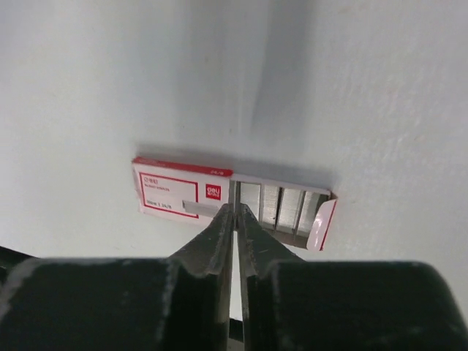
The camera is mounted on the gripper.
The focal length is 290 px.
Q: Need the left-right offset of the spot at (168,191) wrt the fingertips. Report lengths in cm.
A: 4.3 cm left
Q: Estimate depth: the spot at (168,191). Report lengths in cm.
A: 18.4 cm
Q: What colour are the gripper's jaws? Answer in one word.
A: Black
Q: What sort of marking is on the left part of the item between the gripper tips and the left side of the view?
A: Red printed lettering
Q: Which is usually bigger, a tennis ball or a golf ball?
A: A tennis ball
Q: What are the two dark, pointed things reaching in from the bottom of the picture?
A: They are the fingers of a gripper.
